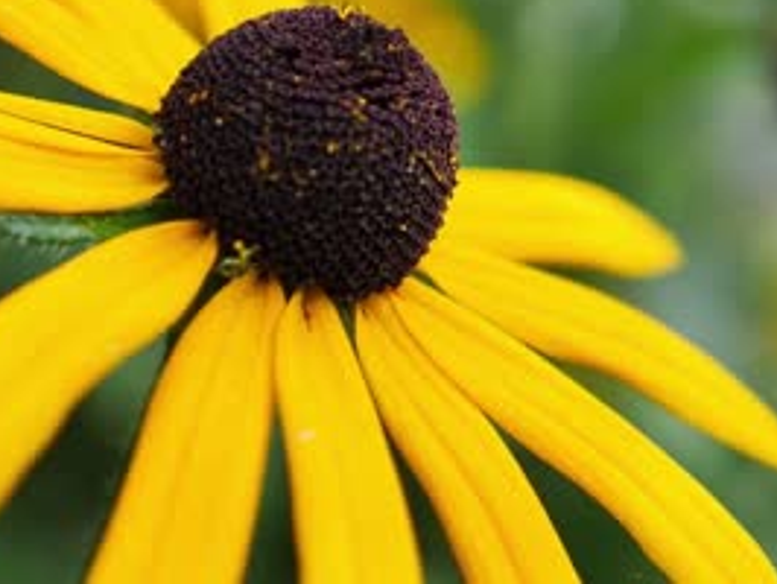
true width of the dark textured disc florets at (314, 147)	16 millimetres
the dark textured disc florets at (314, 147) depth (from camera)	159 millimetres
